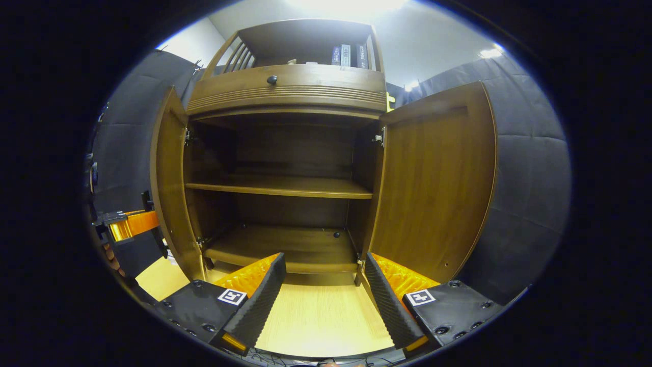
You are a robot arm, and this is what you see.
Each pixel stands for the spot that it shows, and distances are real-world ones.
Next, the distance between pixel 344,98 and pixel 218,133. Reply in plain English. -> About 472 mm, straight-line.
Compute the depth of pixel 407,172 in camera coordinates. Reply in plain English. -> 256 mm, roughly.
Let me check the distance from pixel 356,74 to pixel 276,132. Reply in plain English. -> Around 432 mm.
